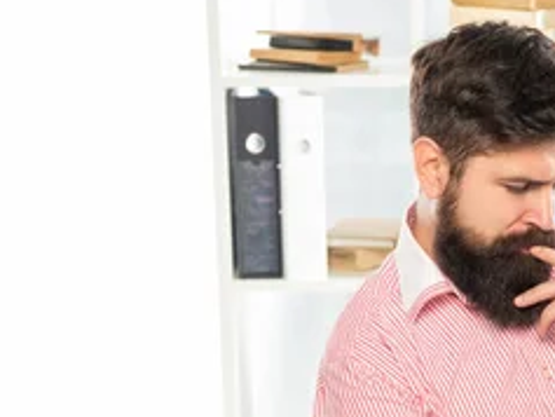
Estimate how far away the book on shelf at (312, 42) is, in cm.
324.8
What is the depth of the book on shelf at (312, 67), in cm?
325.8
